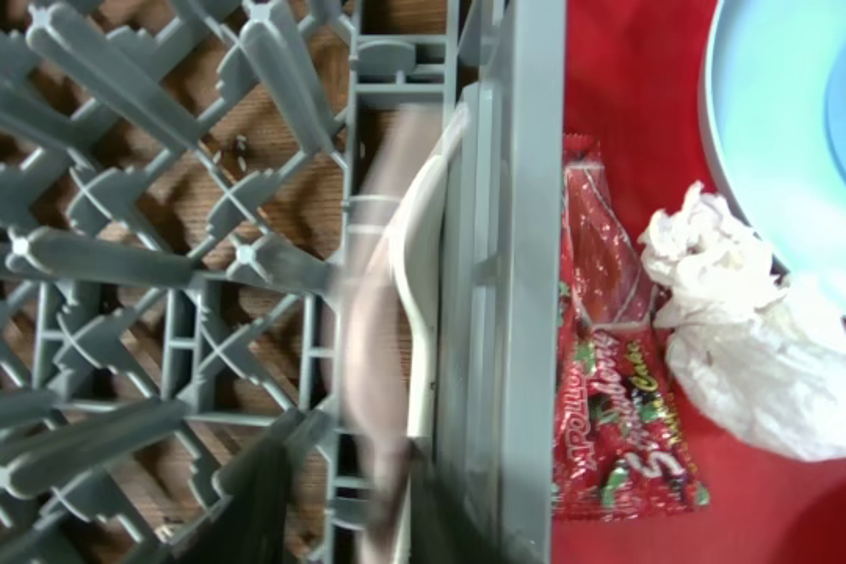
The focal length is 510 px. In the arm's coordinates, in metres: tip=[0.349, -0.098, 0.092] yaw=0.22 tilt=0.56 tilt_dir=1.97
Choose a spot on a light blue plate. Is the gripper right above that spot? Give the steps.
Light blue plate: pixel (776, 75)
Spot straight below the gripper: (372, 407)
Error right in the image ≈ 0.142 m
Error up in the image ≈ 0.116 m
Image right, in the arm's axes = (cos(yaw), sin(yaw)) = (cos(0.22), sin(0.22)) = (0.976, 0.218)
Image up, in the arm's axes = (-sin(yaw), cos(yaw)) = (-0.218, 0.976)
Move = error right × image right + error up × image up = 0.142 × (0.976, 0.218) + 0.116 × (-0.218, 0.976) = (0.113, 0.144) m
Goal = tip + move = (0.349, -0.098) + (0.113, 0.144) = (0.462, 0.046) m
Length of the move = √(0.113² + 0.144²) = 0.183 m
Lined up (within 0.02 m)? 0.183 ≥ 0.02, so no
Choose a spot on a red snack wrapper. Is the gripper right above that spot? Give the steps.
Red snack wrapper: pixel (625, 470)
Spot straight below the gripper: (372, 407)
Error right in the image ≈ 0.085 m
Error up in the image ≈ -0.021 m
Image right, in the arm's axes = (cos(yaw), sin(yaw)) = (cos(0.22), sin(0.22)) = (0.976, 0.218)
Image up, in the arm's axes = (-sin(yaw), cos(yaw)) = (-0.218, 0.976)
Move = error right × image right + error up × image up = 0.085 × (0.976, 0.218) + (-0.021) × (-0.218, 0.976) = (0.088, -0.002) m
Goal = tip + move = (0.349, -0.098) + (0.088, -0.002) = (0.437, -0.100) m
Length of the move = √(0.088² + (-0.002)²) = 0.088 m
Lined up (within 0.02 m)? 0.088 ≥ 0.02, so no
